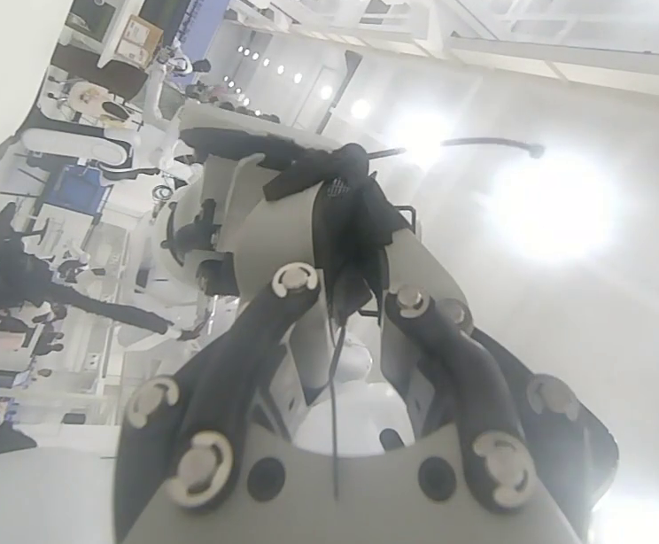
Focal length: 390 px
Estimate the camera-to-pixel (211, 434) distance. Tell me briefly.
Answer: Maybe 0.07 m.
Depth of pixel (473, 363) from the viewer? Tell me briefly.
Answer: 0.08 m or so.
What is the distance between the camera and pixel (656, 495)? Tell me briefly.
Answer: Around 3.37 m.
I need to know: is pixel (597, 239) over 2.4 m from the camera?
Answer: yes
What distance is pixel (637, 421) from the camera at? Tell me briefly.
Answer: Roughly 3.47 m from the viewpoint.
